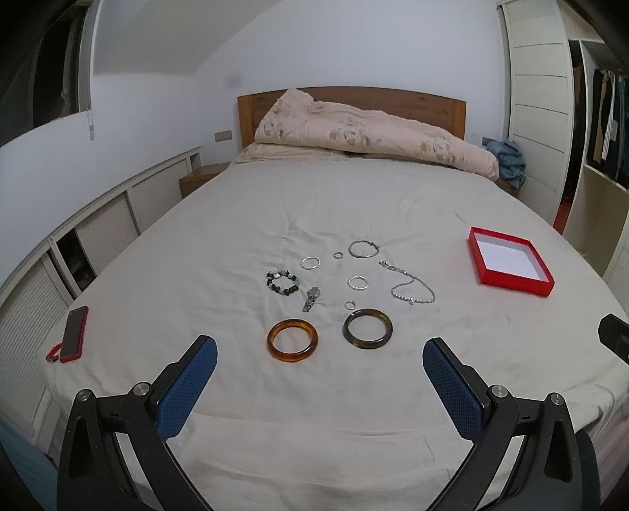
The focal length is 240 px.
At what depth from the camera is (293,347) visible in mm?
342

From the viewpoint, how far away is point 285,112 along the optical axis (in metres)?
1.411

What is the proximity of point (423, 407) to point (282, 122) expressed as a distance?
1.648 m

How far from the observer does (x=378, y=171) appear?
3.651 feet

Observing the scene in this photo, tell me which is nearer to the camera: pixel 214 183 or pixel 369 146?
pixel 214 183

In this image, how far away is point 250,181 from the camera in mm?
1081

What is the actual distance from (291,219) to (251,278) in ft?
0.880

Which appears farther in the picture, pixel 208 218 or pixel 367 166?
pixel 367 166

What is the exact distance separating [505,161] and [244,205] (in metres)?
1.889

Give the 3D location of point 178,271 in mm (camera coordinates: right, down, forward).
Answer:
(-334, 10, 508)

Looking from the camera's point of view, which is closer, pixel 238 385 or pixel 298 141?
pixel 238 385

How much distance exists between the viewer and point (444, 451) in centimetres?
19.5

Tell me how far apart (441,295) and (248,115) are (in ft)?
6.293

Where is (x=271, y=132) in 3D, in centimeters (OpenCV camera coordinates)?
(-30.7, -87.5, 138.0)

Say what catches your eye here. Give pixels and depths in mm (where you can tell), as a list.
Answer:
- bed (157, 236): 673 mm
- bead bracelet (282, 282)
- phone (74, 333)
- dark bangle (368, 328)
- small silver charm (311, 299): 422 mm
- amber bangle (292, 344)

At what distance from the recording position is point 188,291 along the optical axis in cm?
45.1

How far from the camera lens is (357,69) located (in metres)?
1.363

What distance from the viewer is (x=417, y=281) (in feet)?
1.477
